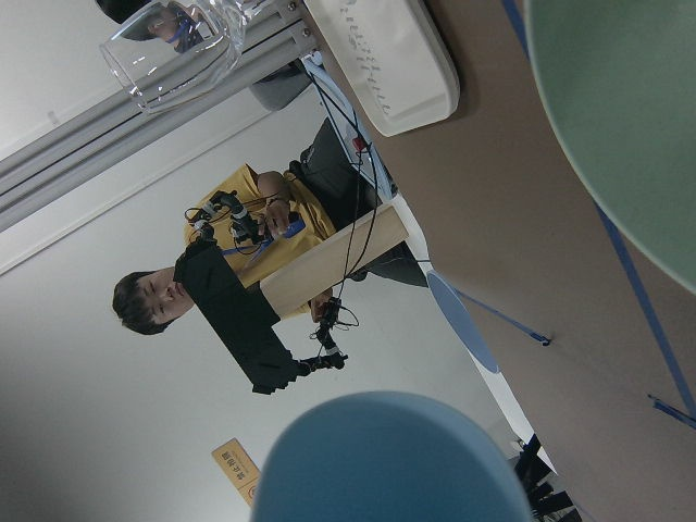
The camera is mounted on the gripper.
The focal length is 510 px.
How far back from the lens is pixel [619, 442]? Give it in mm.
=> 464 mm
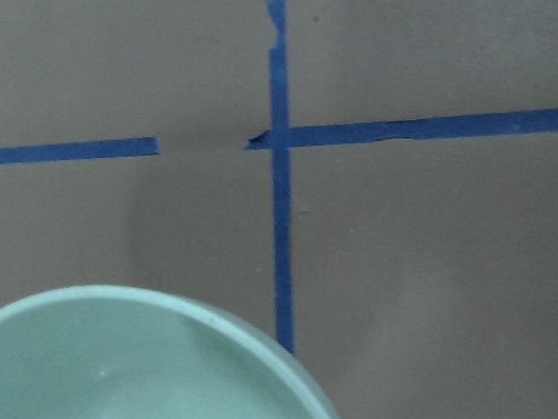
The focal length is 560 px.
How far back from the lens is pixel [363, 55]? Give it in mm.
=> 270 mm
